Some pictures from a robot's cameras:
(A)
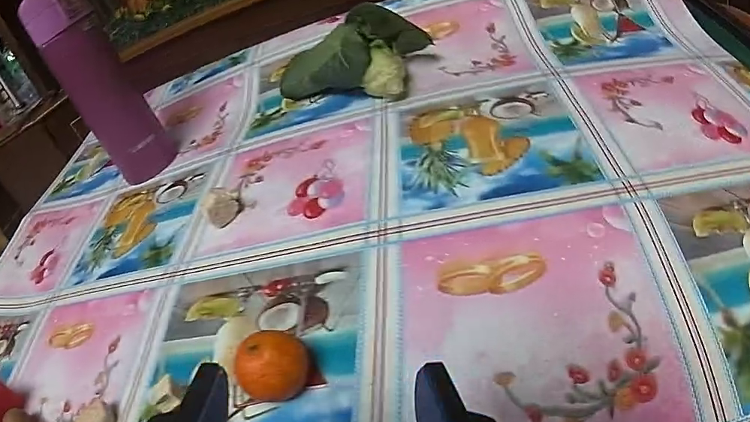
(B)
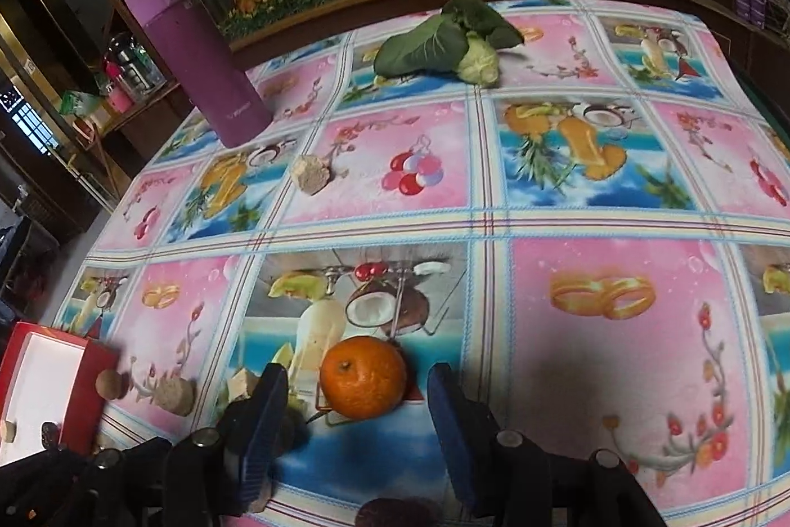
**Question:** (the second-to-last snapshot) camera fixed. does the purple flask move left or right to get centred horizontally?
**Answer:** right

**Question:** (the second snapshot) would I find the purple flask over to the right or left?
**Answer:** left

